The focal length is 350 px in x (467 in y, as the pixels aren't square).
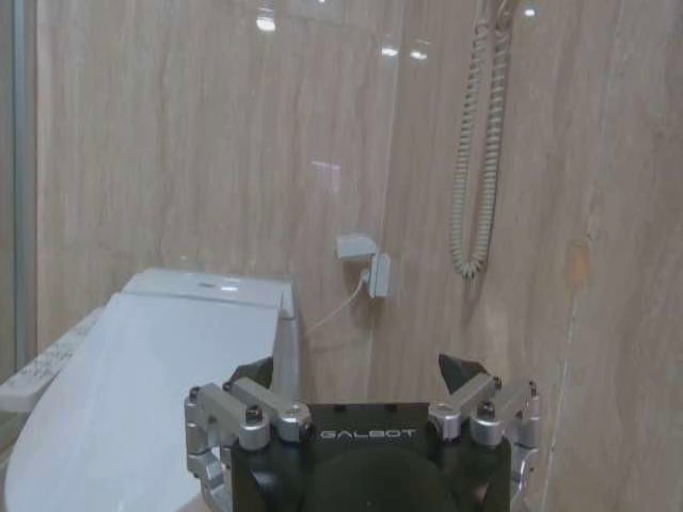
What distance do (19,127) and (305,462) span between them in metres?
1.289

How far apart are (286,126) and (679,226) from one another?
970mm

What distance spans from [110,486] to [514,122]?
63.2 cm

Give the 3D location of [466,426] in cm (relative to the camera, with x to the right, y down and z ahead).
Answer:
(4.9, 5.0, 13.6)

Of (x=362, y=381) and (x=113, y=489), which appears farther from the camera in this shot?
(x=362, y=381)

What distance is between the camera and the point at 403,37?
1.040 metres

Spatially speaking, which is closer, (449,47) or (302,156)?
(449,47)

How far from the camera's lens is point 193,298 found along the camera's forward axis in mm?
790

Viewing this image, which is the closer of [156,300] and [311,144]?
[156,300]

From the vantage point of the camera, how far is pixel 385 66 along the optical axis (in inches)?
42.28

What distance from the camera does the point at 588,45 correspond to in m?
0.312

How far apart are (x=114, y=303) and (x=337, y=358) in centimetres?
63.3

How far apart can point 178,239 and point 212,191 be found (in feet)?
0.508

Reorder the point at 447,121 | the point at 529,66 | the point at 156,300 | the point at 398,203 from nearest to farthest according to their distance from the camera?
the point at 529,66 < the point at 447,121 < the point at 156,300 < the point at 398,203

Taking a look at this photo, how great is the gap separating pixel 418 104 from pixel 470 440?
791 mm

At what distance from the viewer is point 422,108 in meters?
0.800

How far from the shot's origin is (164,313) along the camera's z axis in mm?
740

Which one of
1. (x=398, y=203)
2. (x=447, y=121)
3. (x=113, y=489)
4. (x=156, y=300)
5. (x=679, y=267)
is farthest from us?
(x=398, y=203)

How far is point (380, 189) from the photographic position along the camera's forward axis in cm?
109.5

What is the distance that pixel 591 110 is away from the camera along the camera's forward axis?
300 mm

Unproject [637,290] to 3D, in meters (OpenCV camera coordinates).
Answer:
(0.211, 0.016, 0.242)

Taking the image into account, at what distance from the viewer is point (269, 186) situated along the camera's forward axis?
106.5 centimetres

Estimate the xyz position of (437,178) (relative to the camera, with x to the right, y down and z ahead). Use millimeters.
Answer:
(180, -119, 663)
